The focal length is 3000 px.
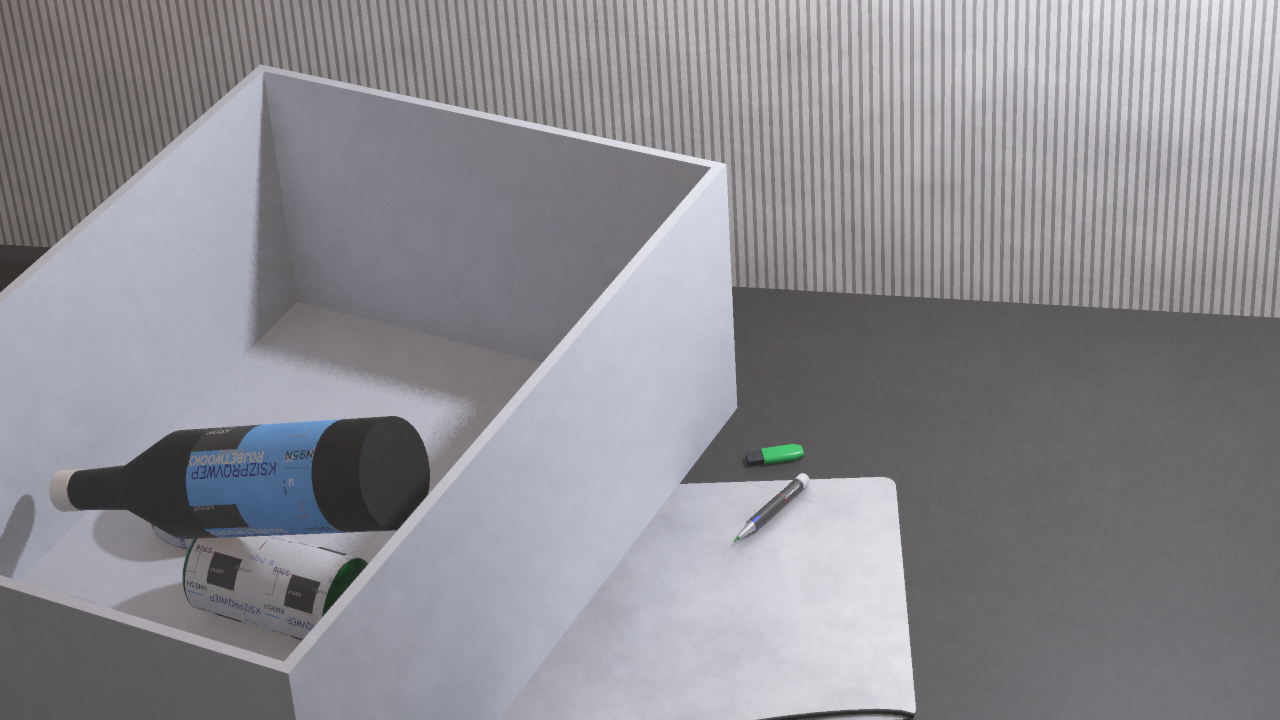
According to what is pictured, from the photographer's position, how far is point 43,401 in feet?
7.053

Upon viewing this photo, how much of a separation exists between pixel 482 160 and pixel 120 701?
597 mm

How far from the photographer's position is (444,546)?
189.2 centimetres

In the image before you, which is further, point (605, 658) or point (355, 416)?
point (355, 416)

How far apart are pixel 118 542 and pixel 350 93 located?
385 mm

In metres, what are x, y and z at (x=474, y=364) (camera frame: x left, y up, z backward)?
(0.130, -0.004, -2.360)

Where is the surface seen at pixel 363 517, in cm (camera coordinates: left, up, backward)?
(18.1, -10.3, -196.6)

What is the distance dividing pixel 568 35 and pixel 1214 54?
1.686 feet

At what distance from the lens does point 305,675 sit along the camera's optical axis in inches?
69.40

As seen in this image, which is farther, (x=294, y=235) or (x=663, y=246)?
(x=294, y=235)

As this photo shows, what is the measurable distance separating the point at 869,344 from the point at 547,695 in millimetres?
465

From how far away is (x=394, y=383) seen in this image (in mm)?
2345

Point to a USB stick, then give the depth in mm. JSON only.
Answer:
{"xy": [774, 455], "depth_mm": 2236}

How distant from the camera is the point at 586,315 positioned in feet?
6.642

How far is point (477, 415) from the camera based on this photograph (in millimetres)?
2305

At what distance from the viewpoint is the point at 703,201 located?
2149mm

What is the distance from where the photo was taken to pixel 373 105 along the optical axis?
2.287 meters

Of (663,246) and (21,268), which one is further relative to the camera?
(21,268)

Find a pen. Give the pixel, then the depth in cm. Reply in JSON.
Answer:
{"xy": [774, 505], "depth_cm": 218.4}
